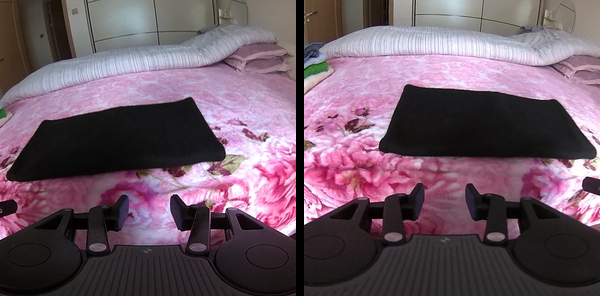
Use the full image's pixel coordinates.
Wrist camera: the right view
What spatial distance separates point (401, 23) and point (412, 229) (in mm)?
2413

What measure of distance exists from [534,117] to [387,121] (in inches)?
13.33

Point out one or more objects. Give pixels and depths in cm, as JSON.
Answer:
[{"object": "black garment", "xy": [486, 124], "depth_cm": 34.7}, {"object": "floral blanket", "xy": [355, 93], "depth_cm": 45.2}]

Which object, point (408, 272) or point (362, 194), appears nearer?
point (408, 272)

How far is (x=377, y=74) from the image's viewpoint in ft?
1.997

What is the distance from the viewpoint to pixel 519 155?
0.297 m

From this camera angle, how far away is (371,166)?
0.830 feet

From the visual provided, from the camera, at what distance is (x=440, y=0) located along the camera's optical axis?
1.648m

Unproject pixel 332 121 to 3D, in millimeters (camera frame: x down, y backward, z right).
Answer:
(-59, -326, -268)

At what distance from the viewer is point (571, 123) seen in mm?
365

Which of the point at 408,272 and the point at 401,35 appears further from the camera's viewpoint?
the point at 401,35

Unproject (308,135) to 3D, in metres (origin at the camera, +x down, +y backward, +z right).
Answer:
(-0.025, -0.277, -0.301)

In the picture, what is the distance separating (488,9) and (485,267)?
2593 millimetres

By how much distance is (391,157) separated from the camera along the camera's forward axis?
0.272 metres

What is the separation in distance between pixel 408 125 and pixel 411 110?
52 mm

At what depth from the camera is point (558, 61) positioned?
0.878 m

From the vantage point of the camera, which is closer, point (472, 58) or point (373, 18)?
point (472, 58)

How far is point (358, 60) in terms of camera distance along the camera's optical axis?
76.6 cm
